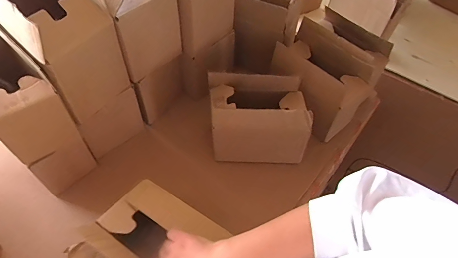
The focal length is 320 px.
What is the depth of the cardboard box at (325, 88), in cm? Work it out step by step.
Edges: (273, 53), (369, 96)
True size ≈ 24.1 cm
Size in the image = sqrt((369 - 273)^2 + (96 - 53)^2) = 105 px
Distance from the camera = focal length * true size / size in the image = 320 * 24.1 / 105 = 73.4 cm
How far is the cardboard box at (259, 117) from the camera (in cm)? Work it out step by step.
Edges: (211, 117), (312, 117)
True size ≈ 21.3 cm
Size in the image = 312 - 211 = 101 px
Distance from the camera = focal length * true size / size in the image = 320 * 21.3 / 101 = 67.5 cm
